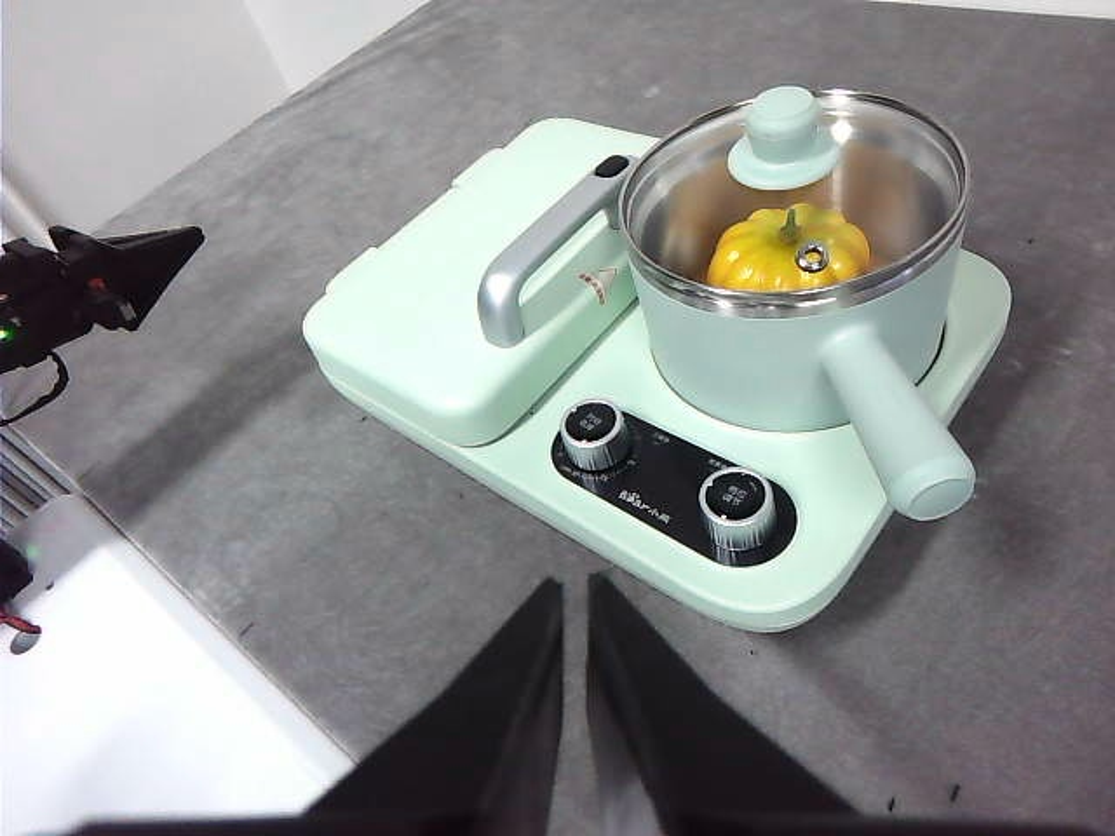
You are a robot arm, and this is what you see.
Query: If something is placed just left of the knob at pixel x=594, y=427 in the picture, is it on the side of the knob that faces the lid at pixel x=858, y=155?
Result: no
Query: Someone told to hand over the right one of the lid and the knob, as seen in this photo, gives the lid. Was that wrong?
Result: no
Query: Cropping in from just one edge, from which edge, top or bottom, would the knob survive longer than the lid?
Result: top
Query: If only a small saucer is free to put one down on, which would fit on it less easily, the lid or the knob?
Result: the lid
Query: Would a computed width ratio of the knob over the lid below one be a mistake?
Result: no
